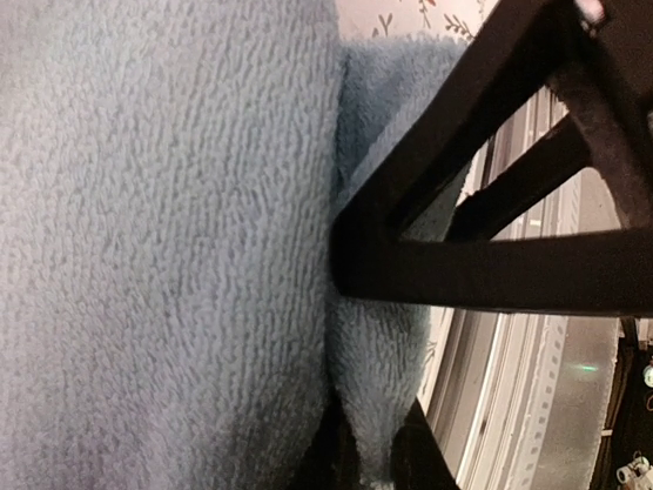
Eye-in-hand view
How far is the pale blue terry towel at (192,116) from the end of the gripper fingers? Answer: Close to 8.0 centimeters.
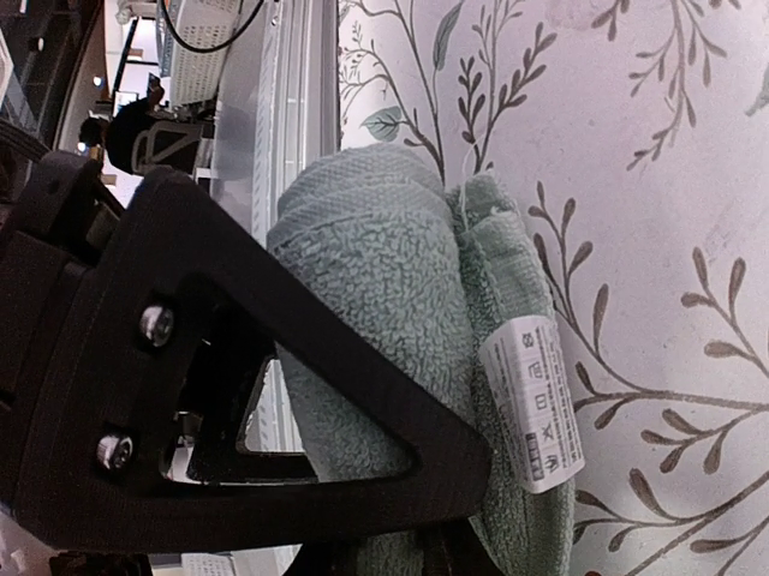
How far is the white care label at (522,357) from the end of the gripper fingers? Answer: Close to 4.8 centimeters.
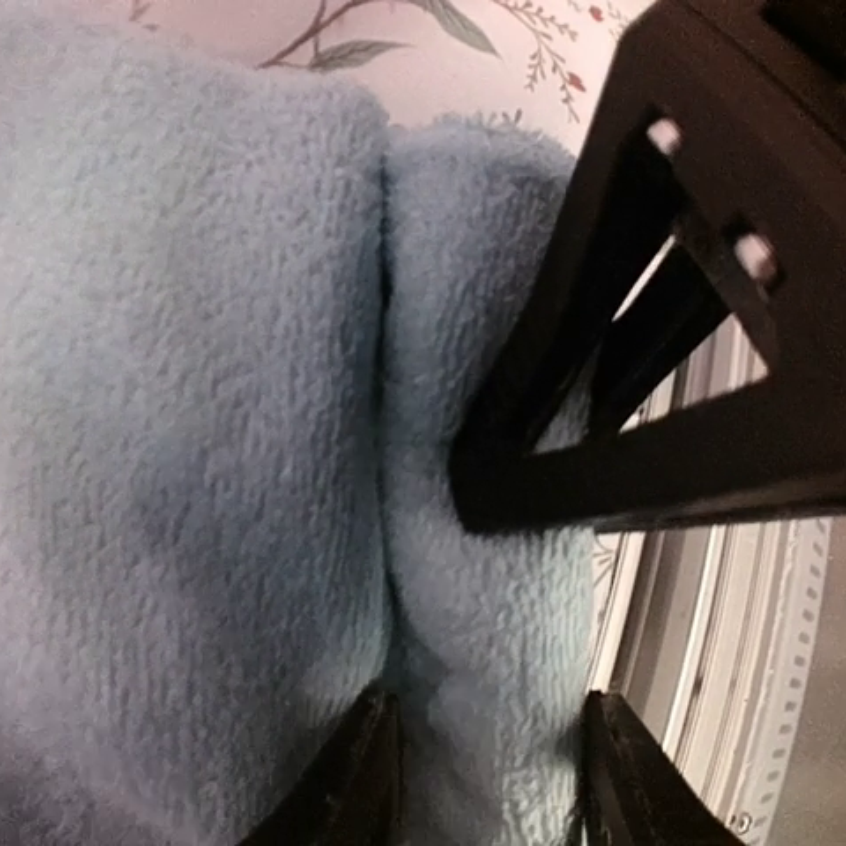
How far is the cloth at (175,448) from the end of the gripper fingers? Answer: Close to 6.7 centimeters.
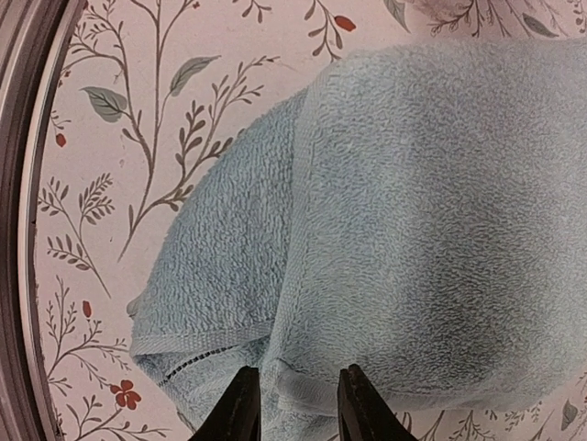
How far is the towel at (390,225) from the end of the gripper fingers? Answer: Close to 6.0 centimeters.
